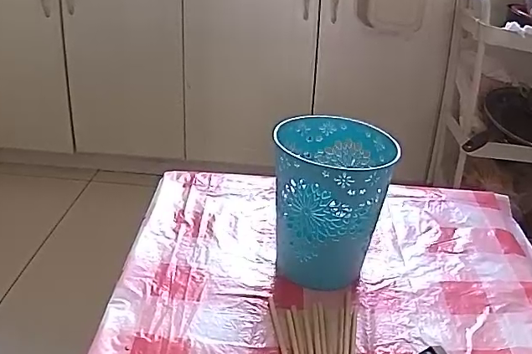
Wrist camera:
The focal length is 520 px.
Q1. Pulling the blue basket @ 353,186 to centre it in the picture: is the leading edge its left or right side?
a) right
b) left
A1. b

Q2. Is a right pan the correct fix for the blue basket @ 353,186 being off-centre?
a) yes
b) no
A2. a

